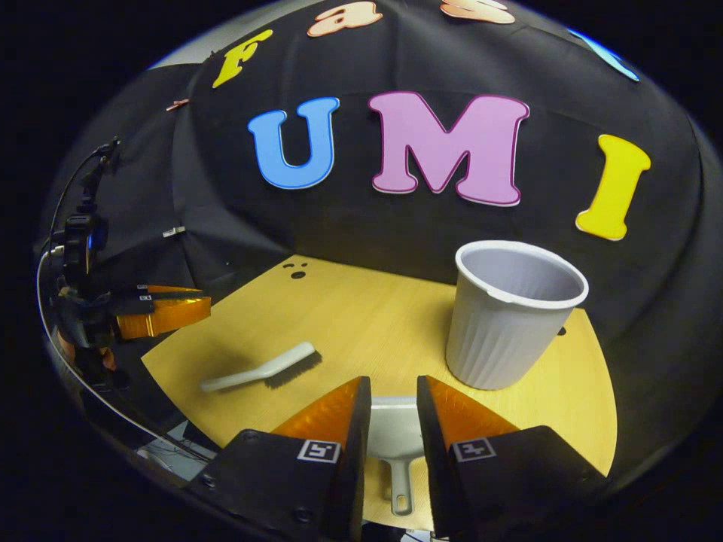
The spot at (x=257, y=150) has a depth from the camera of 60.0 centimeters.
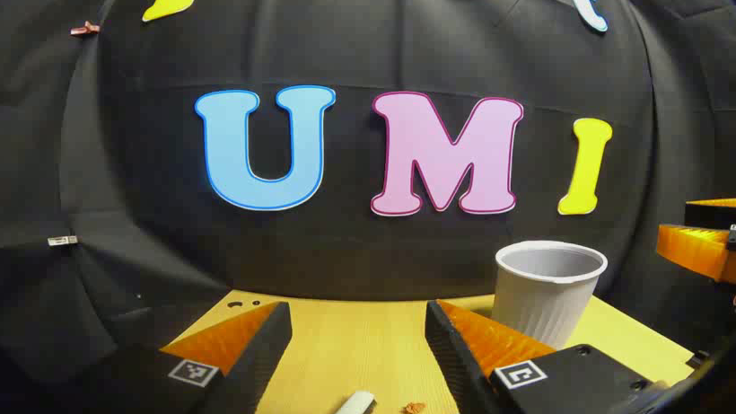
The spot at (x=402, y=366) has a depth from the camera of 47.8 centimeters.
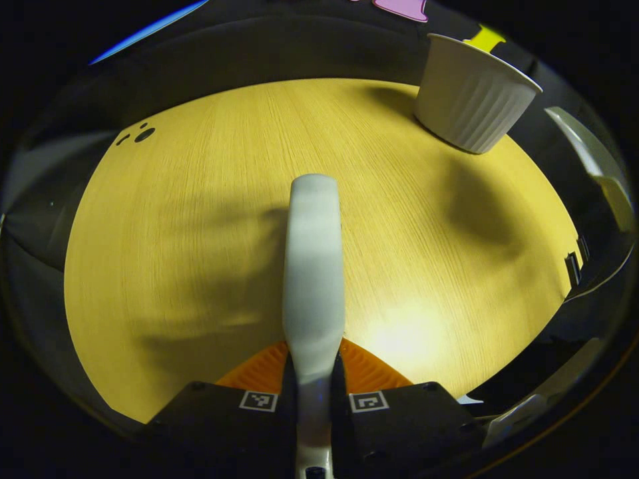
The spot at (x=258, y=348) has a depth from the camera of 13.3 centimeters.
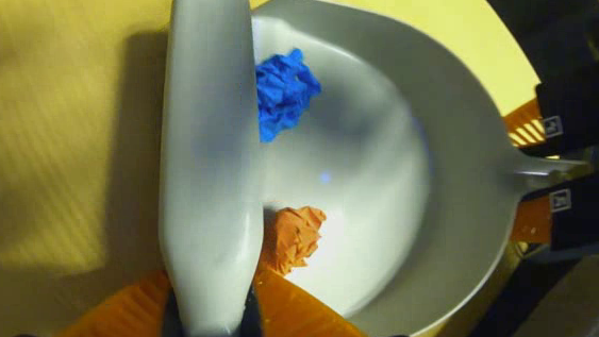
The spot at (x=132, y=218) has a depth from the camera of 14.5 centimeters.
